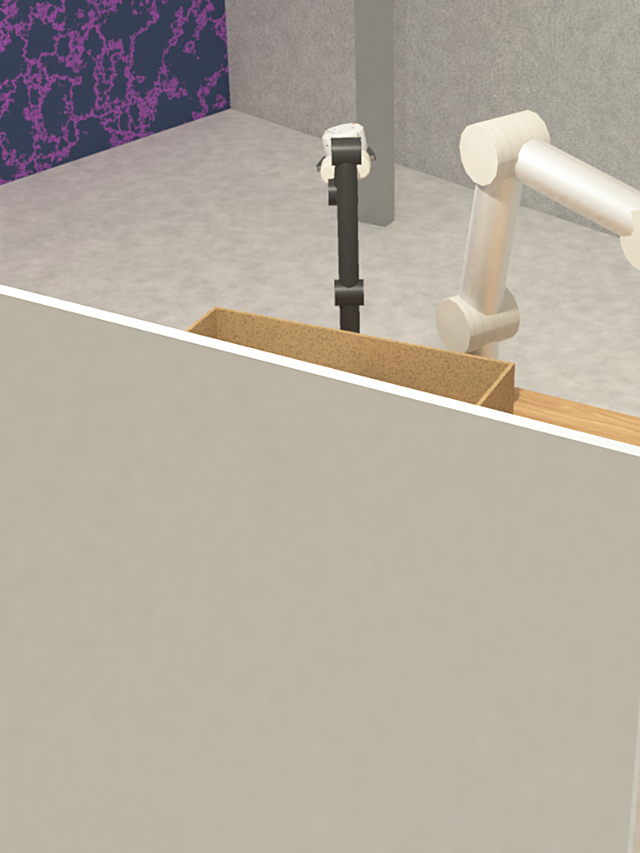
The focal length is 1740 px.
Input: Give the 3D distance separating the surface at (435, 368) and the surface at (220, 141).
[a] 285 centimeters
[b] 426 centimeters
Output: b
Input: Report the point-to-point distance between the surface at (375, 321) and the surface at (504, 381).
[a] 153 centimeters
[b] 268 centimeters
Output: b
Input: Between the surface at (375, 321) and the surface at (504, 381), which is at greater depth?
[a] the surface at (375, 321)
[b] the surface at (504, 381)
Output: a
